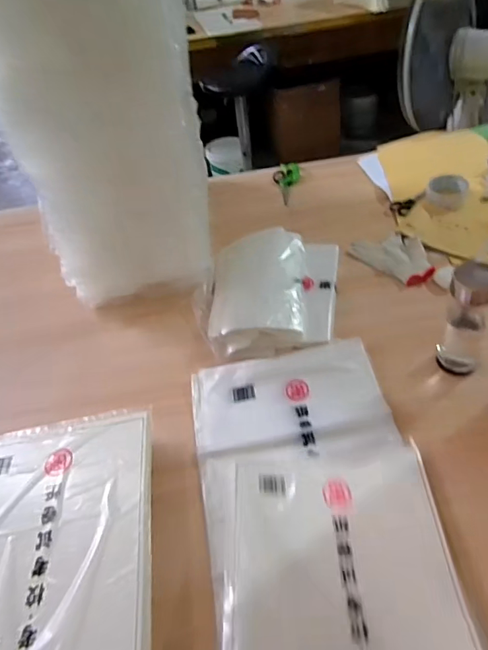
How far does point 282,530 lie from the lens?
24.22 inches

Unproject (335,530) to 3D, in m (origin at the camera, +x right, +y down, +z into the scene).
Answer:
(0.115, 0.257, 0.611)

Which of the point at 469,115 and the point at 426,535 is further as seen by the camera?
the point at 469,115

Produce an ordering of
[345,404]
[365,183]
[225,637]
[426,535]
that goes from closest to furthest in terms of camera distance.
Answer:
1. [225,637]
2. [426,535]
3. [345,404]
4. [365,183]

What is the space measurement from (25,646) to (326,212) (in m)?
0.958

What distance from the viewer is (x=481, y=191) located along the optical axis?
3.443 feet

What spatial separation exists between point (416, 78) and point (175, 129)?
3.027ft

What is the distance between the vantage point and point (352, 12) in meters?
2.265

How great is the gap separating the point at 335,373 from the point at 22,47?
25.94 inches

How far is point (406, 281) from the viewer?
0.923 m

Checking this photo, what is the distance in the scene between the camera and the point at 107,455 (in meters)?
0.690

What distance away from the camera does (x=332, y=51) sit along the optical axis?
235.2cm

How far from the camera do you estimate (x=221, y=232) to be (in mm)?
1115

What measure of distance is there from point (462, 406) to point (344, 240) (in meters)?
0.479

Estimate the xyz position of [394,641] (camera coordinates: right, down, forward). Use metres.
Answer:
(0.155, 0.325, 0.505)

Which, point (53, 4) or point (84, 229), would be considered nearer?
point (53, 4)

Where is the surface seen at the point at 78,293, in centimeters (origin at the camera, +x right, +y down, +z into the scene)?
(-33.6, -6.5, 98.8)

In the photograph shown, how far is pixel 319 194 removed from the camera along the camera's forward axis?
46.64 inches

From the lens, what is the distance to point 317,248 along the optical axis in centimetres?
100.1

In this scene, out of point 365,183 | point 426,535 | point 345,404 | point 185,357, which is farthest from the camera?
point 365,183

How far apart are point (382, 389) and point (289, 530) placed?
10.45 inches

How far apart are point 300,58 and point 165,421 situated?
2.209 meters

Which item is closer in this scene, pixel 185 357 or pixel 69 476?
pixel 69 476
